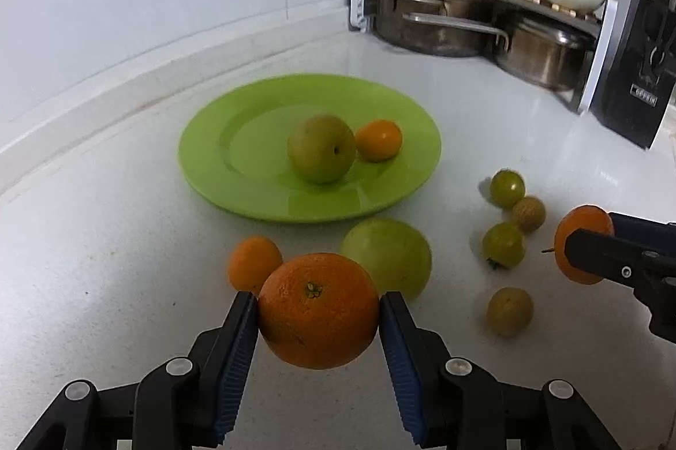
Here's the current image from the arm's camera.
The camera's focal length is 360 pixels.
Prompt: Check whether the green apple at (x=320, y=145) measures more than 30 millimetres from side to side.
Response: Yes

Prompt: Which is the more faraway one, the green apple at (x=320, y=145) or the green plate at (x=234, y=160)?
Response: green plate

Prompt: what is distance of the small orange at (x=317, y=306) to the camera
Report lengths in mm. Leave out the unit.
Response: 104

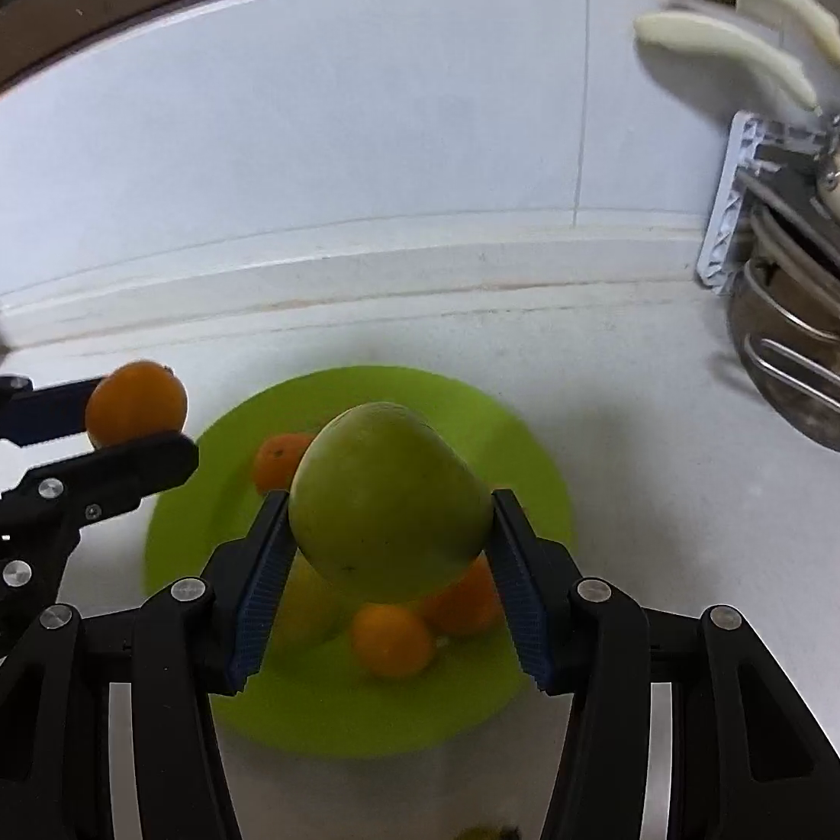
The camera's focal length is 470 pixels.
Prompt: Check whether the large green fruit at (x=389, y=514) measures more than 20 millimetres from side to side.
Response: Yes

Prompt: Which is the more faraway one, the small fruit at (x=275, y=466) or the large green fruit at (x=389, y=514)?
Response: small fruit

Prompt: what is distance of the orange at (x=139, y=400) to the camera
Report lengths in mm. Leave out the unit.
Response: 123

